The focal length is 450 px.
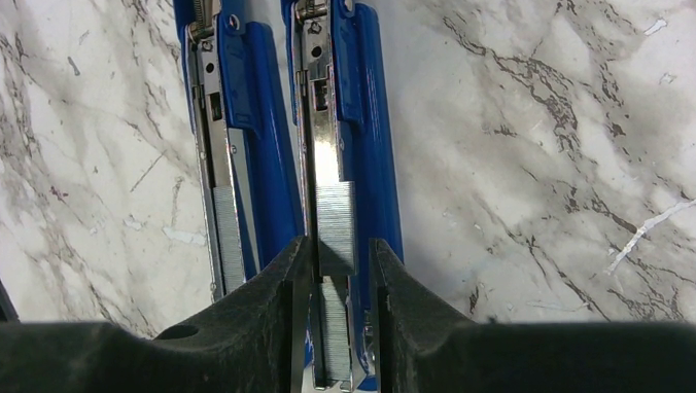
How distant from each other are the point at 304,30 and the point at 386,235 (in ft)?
0.261

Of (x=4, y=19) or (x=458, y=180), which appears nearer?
(x=458, y=180)

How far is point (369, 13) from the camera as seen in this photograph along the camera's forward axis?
0.167 meters

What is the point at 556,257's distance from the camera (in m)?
0.157

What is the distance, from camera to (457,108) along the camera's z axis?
6.56 inches

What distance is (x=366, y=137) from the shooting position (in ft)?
0.535

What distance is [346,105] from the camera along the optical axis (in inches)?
6.05

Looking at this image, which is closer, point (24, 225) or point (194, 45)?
point (194, 45)

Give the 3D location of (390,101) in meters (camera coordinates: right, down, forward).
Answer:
(0.017, -0.038, 0.176)

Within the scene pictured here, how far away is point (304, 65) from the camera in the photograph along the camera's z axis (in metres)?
0.158

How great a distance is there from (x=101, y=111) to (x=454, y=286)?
19.9 cm

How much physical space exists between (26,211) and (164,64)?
0.132 metres

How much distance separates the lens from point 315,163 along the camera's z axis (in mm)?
156

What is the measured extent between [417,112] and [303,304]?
0.090 meters

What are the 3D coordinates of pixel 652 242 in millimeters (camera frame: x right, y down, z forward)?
(101, 15, 145)

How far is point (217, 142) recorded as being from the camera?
0.579ft

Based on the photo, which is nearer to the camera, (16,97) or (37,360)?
(37,360)

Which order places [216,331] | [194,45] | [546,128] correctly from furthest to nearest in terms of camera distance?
[194,45], [546,128], [216,331]

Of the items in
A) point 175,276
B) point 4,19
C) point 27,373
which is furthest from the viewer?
point 4,19

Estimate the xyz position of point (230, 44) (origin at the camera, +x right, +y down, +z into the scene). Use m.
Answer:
(-0.046, -0.060, 0.176)

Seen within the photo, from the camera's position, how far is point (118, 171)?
0.767ft

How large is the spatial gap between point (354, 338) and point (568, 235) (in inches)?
3.27

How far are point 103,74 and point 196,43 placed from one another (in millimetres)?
87
